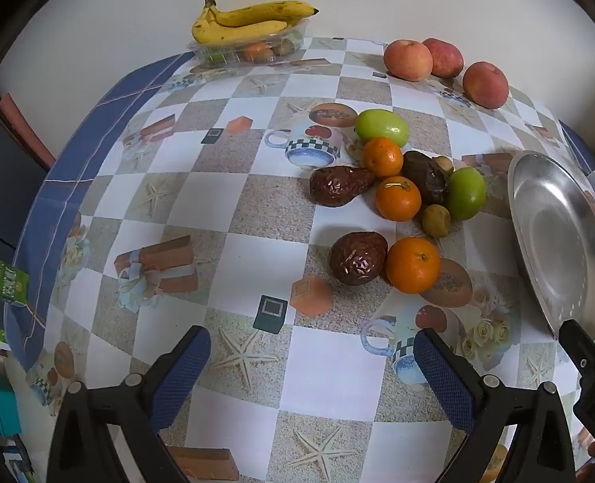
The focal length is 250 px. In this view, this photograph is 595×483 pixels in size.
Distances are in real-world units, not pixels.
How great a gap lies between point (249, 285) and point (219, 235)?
4.9 cm

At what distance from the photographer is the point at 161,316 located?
16.5 cm

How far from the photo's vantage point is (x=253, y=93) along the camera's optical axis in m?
0.26

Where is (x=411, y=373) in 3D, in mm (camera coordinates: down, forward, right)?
(88, 134, 76)

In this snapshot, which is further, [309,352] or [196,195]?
[196,195]

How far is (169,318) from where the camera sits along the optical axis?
0.16 m

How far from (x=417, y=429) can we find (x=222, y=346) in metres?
0.15

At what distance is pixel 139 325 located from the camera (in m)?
0.16

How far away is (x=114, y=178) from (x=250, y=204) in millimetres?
201

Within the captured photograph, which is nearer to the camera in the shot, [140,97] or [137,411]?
[137,411]

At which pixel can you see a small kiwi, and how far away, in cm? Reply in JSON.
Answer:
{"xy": [436, 220], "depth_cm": 15.8}

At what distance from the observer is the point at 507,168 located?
0.634 feet

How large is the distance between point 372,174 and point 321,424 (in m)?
0.19

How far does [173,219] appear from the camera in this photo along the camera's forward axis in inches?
7.85

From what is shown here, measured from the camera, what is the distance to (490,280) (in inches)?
6.05

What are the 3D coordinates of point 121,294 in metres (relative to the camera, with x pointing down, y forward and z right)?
(0.044, 0.175, -0.158)

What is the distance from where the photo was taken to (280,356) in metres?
0.15

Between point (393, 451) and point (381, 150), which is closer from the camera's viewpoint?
point (393, 451)
